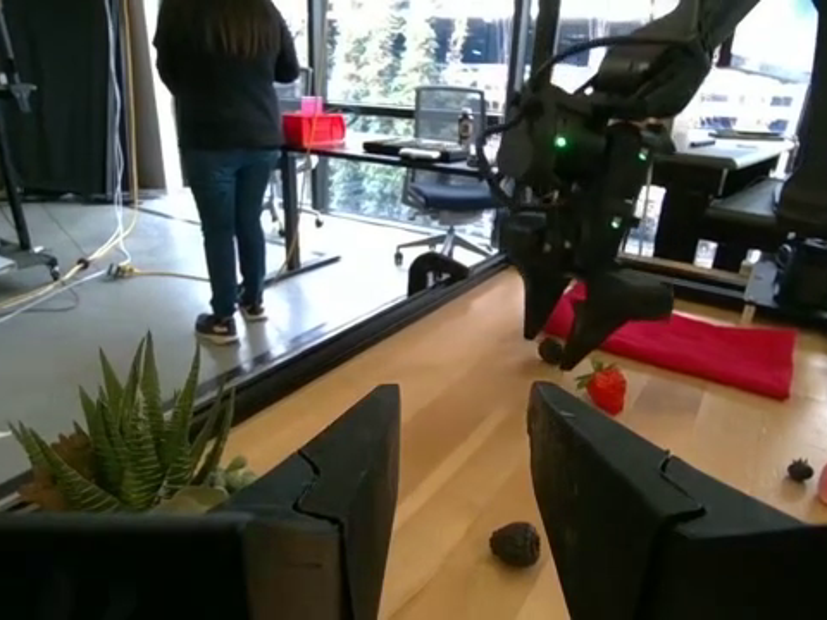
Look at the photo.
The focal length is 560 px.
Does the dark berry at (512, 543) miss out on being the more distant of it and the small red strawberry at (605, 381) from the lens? yes
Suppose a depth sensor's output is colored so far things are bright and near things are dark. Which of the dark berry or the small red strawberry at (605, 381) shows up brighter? the small red strawberry
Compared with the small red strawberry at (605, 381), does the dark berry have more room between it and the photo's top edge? yes
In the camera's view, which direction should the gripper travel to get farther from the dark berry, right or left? left
